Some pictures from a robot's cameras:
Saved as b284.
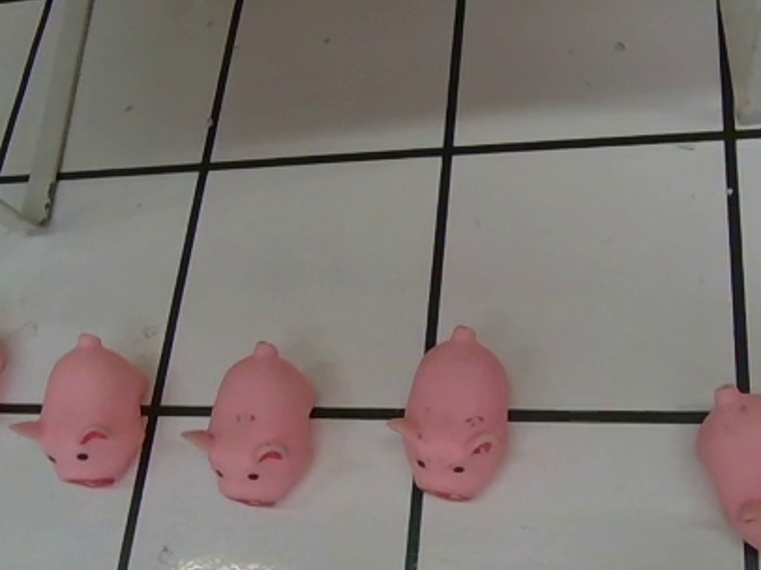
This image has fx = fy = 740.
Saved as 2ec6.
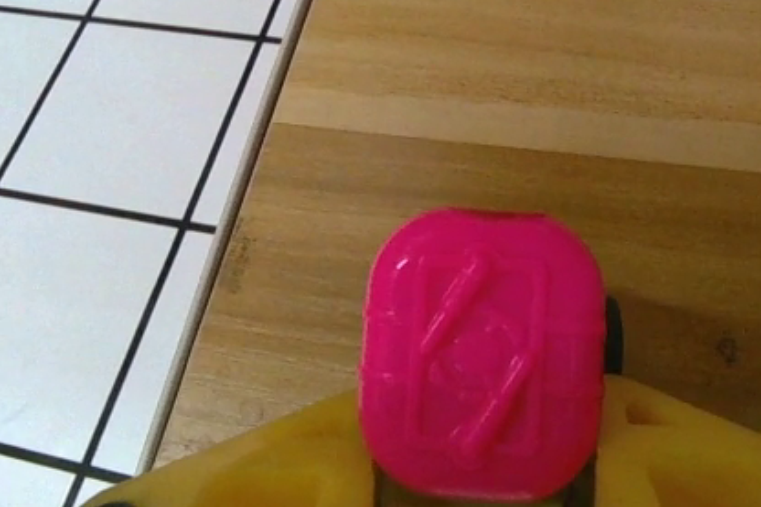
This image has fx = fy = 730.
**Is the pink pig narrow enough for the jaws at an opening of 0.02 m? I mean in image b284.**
no

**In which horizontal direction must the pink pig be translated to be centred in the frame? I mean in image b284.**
right

